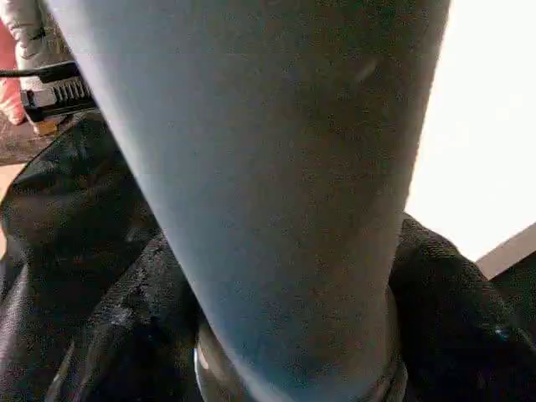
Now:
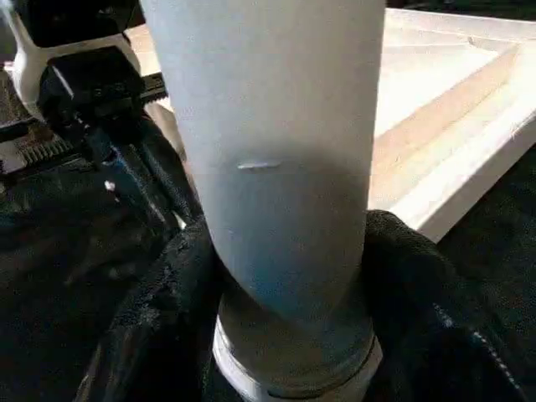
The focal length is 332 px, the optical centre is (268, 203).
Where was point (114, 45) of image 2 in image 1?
out of view
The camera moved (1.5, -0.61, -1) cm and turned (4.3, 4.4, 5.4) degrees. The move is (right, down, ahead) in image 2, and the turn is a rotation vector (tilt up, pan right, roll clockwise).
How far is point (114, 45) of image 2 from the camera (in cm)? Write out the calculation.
Same point in image 1: out of view, so can't triangulate
Estimated depth ≈ 18.6 cm
